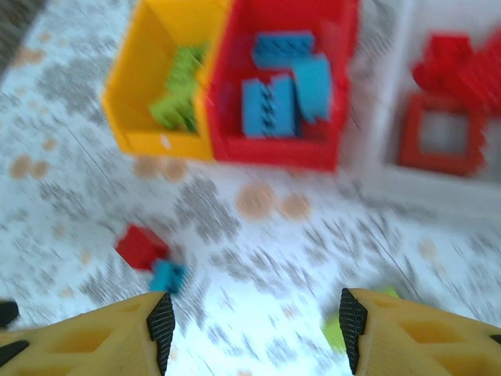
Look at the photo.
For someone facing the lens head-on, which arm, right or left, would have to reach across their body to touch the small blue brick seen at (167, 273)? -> left
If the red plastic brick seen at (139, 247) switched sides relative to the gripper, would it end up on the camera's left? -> no
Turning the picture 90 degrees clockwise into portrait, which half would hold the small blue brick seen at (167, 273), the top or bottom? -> top
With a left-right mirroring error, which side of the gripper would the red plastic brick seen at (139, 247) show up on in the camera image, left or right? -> right
